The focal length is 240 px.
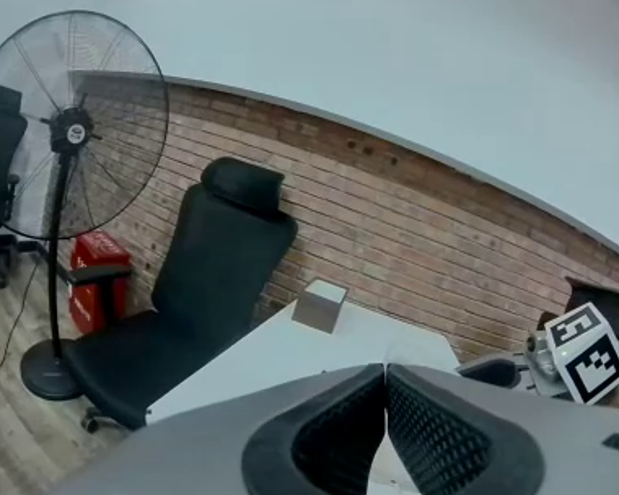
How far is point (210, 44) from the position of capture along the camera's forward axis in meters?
0.991

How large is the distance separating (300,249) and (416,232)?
49.3cm

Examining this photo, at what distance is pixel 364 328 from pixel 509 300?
0.689 m

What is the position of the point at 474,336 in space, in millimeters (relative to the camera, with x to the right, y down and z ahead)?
(711, 413, 889)

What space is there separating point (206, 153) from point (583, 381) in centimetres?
140.3

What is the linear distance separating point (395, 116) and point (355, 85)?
0.200 meters

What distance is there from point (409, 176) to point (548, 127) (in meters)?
0.644

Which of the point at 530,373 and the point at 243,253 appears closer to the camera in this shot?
the point at 530,373

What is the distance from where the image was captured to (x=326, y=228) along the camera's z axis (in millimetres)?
1029

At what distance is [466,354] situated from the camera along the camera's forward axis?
2.964 feet

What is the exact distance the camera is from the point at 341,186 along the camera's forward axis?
1000 mm

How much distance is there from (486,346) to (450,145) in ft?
2.964

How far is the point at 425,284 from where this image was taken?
3.066 ft

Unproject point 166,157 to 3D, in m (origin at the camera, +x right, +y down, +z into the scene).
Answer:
(-0.753, -0.449, 1.225)

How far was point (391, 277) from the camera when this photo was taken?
0.971 metres

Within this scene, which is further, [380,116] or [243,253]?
[243,253]

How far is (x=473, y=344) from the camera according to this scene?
2.929ft

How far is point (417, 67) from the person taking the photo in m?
0.759

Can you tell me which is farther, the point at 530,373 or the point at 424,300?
the point at 424,300

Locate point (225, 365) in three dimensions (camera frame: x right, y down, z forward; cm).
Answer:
(-17.0, 22.5, 46.6)

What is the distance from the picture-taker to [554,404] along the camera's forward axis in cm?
4.8
